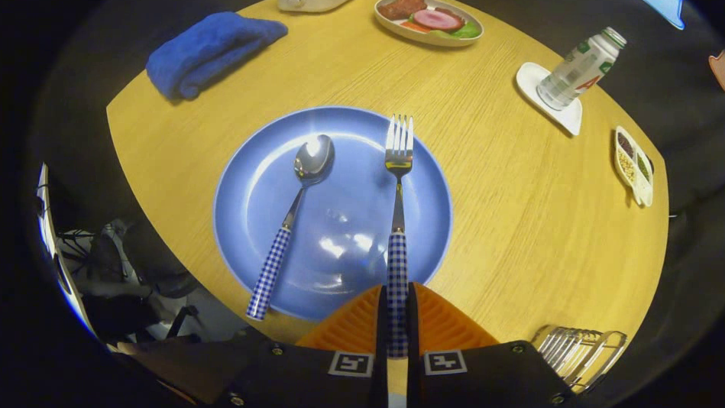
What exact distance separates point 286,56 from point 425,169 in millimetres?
277

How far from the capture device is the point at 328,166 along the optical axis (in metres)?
0.231

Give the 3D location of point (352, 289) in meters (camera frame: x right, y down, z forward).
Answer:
(-0.010, 0.084, 0.203)

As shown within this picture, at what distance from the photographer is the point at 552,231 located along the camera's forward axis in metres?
0.235

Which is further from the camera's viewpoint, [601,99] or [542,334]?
[601,99]

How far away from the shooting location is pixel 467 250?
22.7 centimetres

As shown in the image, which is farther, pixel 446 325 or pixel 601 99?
pixel 601 99

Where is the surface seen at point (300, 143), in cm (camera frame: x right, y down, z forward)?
(-6.3, -6.7, 23.6)

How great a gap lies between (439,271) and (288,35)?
444mm

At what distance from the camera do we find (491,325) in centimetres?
20.4

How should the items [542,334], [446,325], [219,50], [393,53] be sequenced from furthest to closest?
[393,53], [219,50], [542,334], [446,325]

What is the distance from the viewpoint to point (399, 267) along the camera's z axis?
14.7cm

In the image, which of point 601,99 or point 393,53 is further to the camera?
point 601,99

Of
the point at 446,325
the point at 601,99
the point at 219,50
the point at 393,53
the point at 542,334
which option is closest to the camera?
the point at 446,325

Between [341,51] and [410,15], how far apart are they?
0.567 feet

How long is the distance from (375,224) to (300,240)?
0.069 metres

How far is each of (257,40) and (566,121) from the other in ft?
1.633

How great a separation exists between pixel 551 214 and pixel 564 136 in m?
0.163

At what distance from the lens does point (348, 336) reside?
9.2cm

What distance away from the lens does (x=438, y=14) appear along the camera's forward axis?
12.26 inches

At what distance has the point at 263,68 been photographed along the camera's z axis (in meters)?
0.283

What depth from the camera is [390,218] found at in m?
0.225

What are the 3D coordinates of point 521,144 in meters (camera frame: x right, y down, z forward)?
(0.203, -0.086, 0.267)
